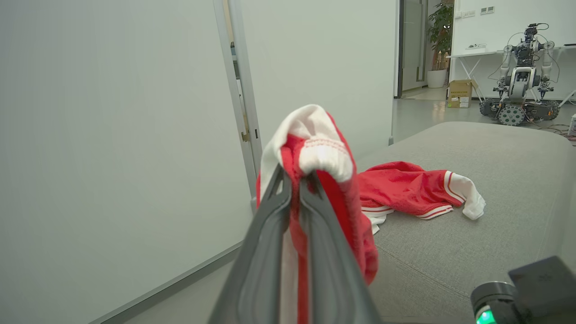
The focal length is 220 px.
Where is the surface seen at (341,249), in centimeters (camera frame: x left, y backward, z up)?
(-1.5, -6.1, -2.6)

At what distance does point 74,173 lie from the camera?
51.5 cm

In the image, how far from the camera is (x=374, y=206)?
0.470m

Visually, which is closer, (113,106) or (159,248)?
(113,106)

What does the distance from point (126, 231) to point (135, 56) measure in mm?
480

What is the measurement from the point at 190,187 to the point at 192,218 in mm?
107

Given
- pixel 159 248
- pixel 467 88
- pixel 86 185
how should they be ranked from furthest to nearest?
pixel 467 88 → pixel 159 248 → pixel 86 185

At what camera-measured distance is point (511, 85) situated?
78.58 inches

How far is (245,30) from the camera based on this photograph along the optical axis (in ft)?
2.351

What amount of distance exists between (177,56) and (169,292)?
782 mm

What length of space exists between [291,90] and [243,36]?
0.258 m

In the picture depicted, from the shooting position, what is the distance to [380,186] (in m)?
0.505

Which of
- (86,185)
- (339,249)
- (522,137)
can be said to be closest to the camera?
(339,249)

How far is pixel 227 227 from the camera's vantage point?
2.656 feet

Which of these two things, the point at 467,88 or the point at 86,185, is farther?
the point at 467,88

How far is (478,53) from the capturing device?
2.736m

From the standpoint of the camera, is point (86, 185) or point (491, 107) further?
point (491, 107)

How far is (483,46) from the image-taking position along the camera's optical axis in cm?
279.0

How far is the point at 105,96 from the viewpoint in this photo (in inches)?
20.74

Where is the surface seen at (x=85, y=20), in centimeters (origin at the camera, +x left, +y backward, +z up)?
(46.6, -47.5, 30.9)

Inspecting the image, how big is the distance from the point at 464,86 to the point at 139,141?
370.2 cm

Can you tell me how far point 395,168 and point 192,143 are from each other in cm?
59.1

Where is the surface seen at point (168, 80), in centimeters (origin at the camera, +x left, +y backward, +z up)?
(33.6, -60.7, 20.9)
